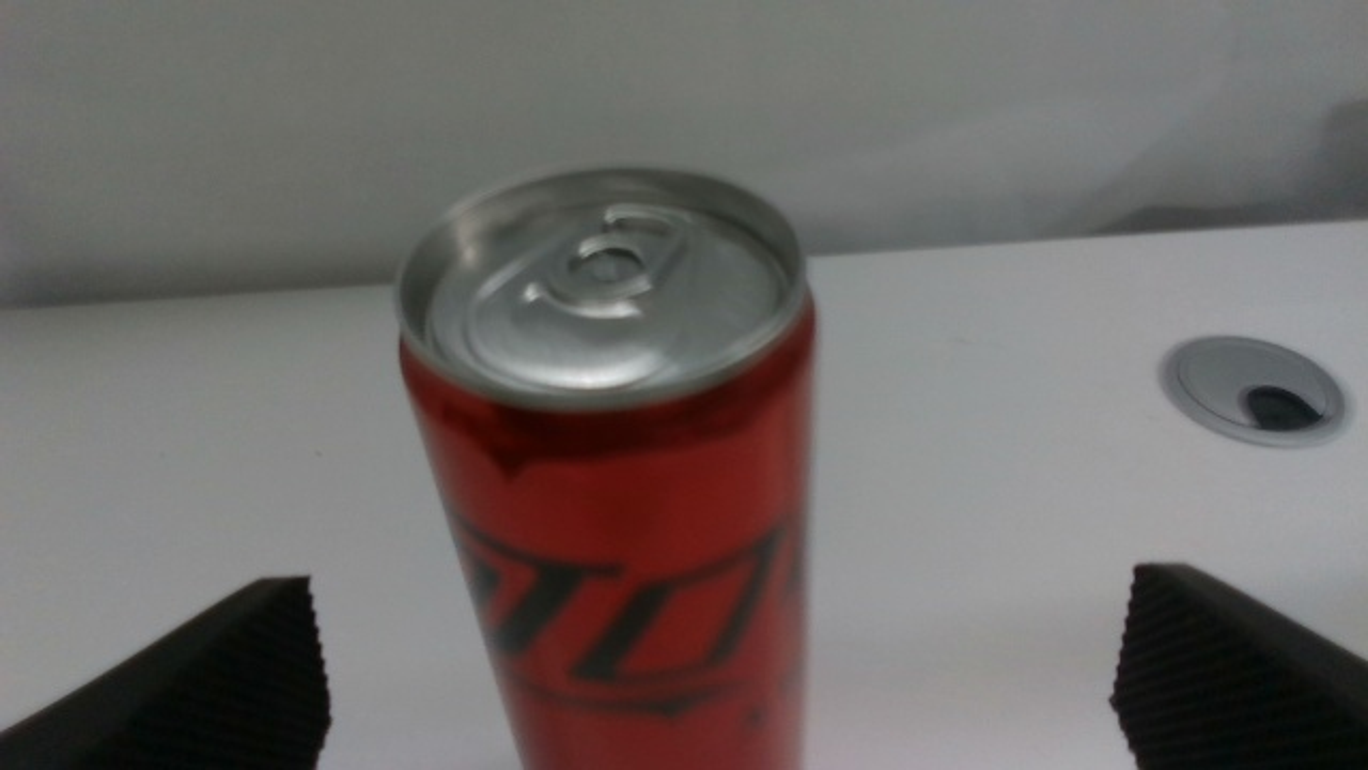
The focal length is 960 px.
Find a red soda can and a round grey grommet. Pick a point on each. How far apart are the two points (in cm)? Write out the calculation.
Red soda can: at (610, 317), depth: about 15.4 cm
Round grey grommet: at (1247, 386), depth: about 30.4 cm
Gap in the image plane: about 19.1 cm
Depth gap = 30.4 - 15.4 = 15.0 cm
Distance = sqrt(gap in the image plane^2 + depth gap^2) = sqrt(19.1^2 + 15.0^2) = 24.3 cm
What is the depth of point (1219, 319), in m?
0.334
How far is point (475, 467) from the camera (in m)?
0.147
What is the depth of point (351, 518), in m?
0.285
